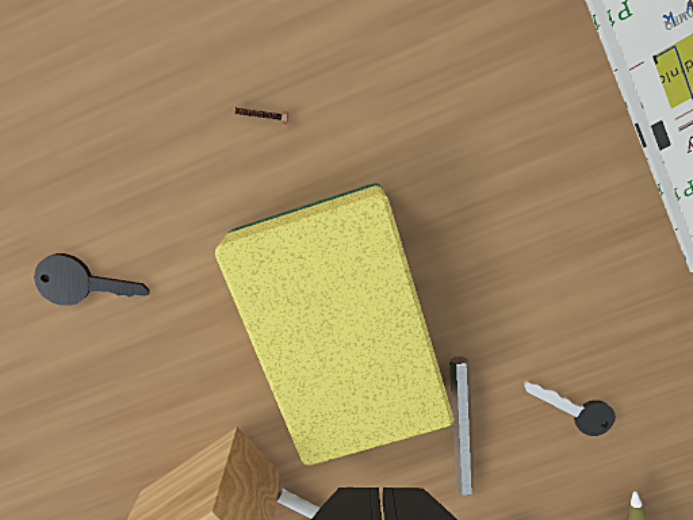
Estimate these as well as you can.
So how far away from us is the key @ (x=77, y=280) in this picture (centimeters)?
23.2 cm.
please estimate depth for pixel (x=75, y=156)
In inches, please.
8.6 in.
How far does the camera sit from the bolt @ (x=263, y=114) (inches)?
8.3 in.
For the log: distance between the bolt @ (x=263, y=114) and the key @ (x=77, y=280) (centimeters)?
11.3 cm.
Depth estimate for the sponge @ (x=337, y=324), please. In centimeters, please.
21.3 cm.
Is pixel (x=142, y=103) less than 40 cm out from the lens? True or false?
True.
